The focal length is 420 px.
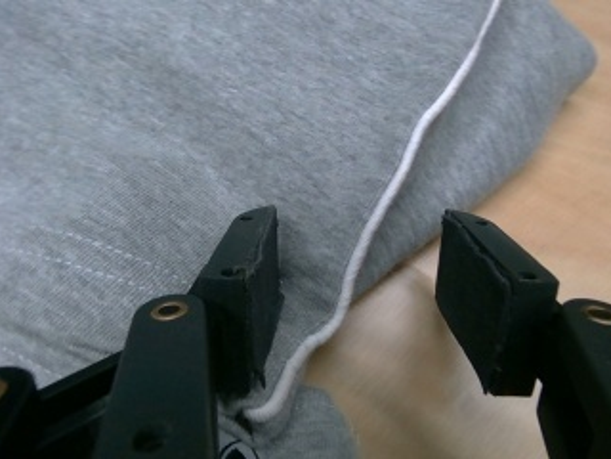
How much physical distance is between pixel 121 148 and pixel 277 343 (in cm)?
6.8

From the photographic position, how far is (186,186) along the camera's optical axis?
10.5 cm

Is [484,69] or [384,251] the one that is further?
[484,69]

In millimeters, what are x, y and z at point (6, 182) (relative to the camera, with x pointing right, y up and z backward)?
(-77, 12, -111)

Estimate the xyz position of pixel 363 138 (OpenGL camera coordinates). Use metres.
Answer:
(0.016, 0.024, -0.110)

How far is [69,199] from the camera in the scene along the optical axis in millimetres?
104

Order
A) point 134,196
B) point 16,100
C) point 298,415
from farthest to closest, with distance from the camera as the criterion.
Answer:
point 16,100 → point 134,196 → point 298,415

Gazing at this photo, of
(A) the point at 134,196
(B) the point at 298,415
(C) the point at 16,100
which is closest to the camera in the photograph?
(B) the point at 298,415

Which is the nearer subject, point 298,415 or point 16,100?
point 298,415

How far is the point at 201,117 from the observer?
117 millimetres

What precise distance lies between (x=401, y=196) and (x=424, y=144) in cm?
1.8

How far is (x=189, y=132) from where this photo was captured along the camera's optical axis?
0.379ft

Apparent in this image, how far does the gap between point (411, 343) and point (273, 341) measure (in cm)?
3.8

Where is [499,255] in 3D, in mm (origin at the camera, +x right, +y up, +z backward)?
(35, -5, -73)

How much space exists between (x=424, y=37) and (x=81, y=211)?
0.112 m

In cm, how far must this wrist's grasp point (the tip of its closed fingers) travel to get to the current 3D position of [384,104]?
4.3

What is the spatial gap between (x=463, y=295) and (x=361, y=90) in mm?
68

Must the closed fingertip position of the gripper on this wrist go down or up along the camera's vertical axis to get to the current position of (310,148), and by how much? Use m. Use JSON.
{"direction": "up", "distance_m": 0.028}

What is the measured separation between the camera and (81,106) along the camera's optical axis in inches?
4.91

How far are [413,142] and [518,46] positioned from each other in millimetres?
54

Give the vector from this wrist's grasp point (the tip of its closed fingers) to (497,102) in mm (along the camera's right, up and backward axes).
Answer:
(40, 42, -3)

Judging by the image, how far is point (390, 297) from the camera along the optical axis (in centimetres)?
10.5

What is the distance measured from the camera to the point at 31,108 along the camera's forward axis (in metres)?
0.126

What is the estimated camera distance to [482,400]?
0.098 meters

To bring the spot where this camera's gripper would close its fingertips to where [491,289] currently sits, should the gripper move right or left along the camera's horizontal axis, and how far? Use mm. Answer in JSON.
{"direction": "right", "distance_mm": 18}

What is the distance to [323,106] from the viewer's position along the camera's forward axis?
0.383ft

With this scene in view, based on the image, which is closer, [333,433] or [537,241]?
[333,433]
